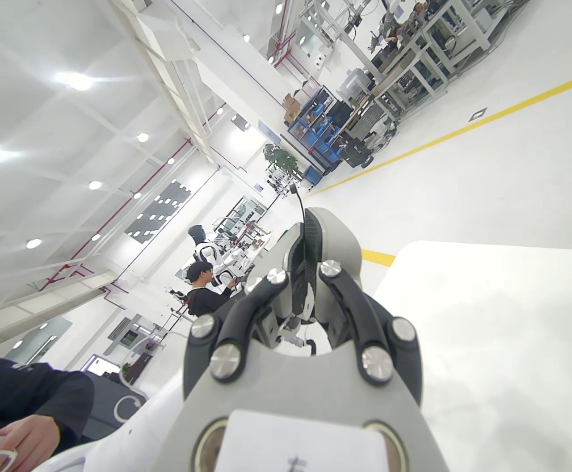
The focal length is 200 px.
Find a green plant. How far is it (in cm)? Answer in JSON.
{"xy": [275, 154], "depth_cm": 540.0}
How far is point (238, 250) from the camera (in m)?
2.546
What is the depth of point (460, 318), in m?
0.328
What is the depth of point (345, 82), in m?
3.690
